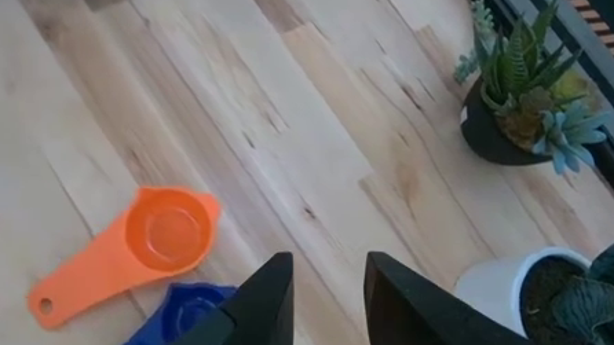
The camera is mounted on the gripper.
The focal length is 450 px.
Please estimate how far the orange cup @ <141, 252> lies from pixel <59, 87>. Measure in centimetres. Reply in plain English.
Around 14.7 centimeters.

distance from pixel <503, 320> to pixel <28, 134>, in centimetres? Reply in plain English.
Roughly 36.4 centimeters.

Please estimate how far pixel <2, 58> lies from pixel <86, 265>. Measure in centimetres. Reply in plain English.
It's about 17.4 centimeters.

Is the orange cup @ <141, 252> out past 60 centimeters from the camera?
no

